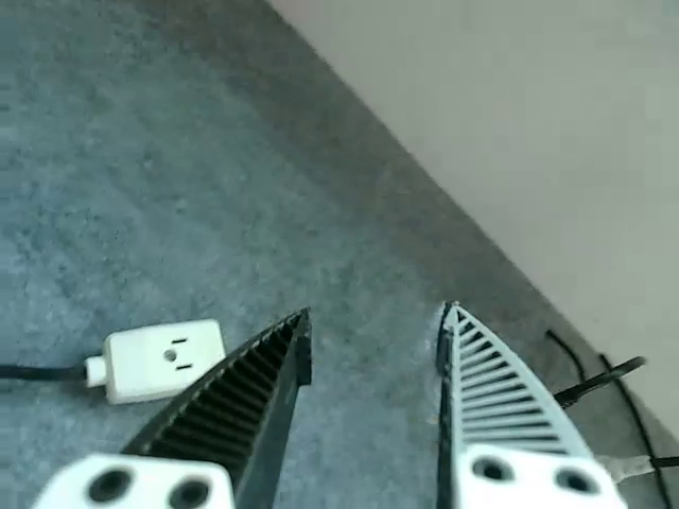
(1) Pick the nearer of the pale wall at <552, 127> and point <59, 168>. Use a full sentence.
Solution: Of the pale wall at <552, 127> and point <59, 168>, nearest the camera position is point <59, 168>.
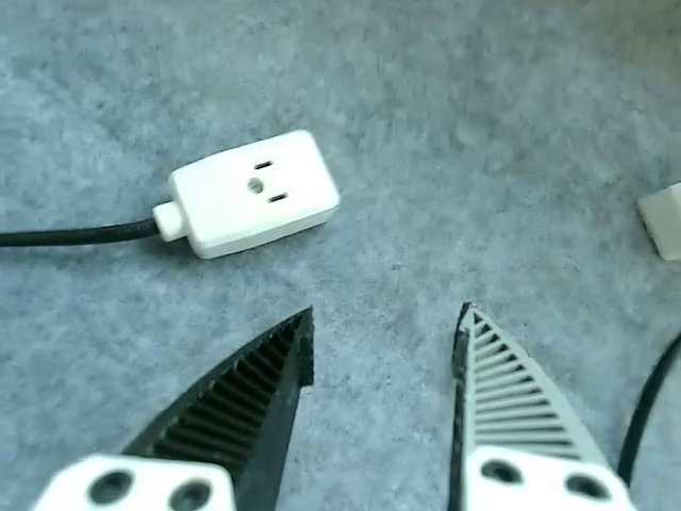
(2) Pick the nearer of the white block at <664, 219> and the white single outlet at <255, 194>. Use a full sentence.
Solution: Of the white block at <664, 219> and the white single outlet at <255, 194>, nearest the camera position is the white single outlet.
